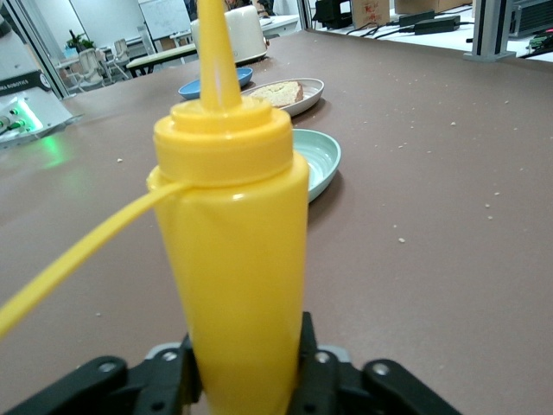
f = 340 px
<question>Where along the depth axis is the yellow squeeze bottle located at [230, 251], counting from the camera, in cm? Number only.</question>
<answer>8.0</answer>
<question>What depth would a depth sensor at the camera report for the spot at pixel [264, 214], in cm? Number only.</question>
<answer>7.8</answer>
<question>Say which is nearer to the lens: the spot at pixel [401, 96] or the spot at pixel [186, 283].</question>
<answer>spot at pixel [186, 283]</answer>
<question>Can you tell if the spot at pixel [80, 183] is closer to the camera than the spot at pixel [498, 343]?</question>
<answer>Nope</answer>
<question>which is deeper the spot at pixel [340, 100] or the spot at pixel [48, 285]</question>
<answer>spot at pixel [340, 100]</answer>
